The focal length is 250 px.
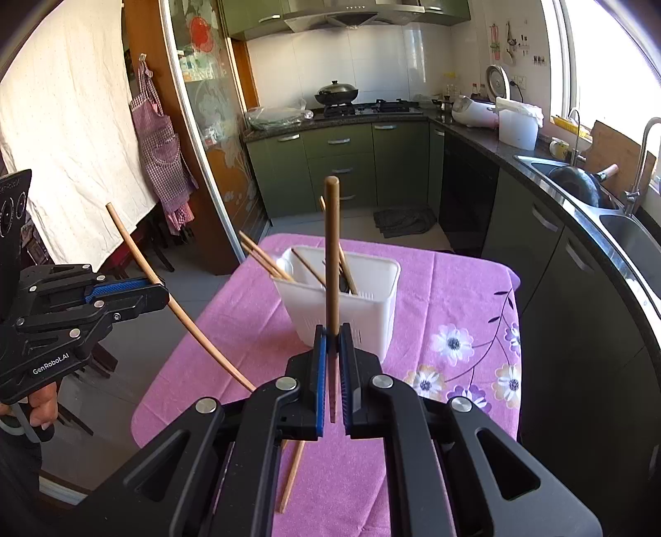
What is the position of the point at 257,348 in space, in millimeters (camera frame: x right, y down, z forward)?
(-119, 129, 408)

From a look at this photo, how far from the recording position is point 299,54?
1511mm

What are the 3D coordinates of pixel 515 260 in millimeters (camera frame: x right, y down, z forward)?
(697, -45, 761)

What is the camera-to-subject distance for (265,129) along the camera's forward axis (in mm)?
1581

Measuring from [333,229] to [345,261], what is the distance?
20.8cm

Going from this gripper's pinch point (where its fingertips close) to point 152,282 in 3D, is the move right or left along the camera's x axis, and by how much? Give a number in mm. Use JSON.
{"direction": "left", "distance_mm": 119}

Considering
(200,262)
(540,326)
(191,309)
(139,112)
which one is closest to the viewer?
(540,326)

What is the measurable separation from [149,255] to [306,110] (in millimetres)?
2037

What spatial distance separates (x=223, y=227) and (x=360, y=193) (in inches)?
40.83

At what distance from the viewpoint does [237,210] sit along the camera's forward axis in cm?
153.4

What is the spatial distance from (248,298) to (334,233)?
17.24 inches

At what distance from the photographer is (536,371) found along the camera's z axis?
608 mm

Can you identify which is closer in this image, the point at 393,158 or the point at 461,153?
the point at 461,153

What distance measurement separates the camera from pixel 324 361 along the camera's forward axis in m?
0.095

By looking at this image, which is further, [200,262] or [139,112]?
[200,262]

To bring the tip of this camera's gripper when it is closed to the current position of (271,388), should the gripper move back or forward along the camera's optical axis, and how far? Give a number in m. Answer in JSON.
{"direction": "back", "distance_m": 0.053}

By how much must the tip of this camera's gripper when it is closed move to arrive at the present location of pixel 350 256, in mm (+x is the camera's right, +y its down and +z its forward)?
(25, -55, 175)

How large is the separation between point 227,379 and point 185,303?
1.465m

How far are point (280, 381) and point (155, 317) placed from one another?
1918mm

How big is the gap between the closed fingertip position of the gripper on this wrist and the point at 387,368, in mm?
259

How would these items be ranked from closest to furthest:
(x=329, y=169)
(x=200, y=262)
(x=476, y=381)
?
(x=476, y=381), (x=329, y=169), (x=200, y=262)

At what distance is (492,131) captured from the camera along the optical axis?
102.7 cm

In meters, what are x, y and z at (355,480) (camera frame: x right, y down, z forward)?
(0.034, 0.258, 0.237)

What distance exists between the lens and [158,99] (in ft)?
2.817

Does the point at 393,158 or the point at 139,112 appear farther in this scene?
the point at 393,158

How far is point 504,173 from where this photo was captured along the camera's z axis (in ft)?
2.405

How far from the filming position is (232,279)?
55.1 centimetres
